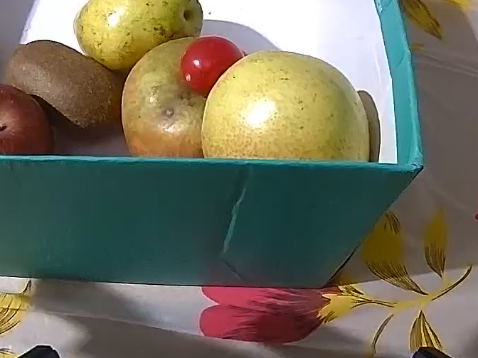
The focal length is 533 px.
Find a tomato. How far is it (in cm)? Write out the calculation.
Location: (210, 63)
Edge pixels: (186, 83), (226, 39)
Size in pixels = sqrt((226 - 186)^2 + (83 - 39)^2) = 59 px
True size ≈ 2.4 cm
Depth = focal length * true size / size in pixels = 533 * 2.4 / 59 = 21.7 cm
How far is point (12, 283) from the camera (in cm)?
22.8
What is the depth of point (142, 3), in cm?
23.6
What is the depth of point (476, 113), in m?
0.310
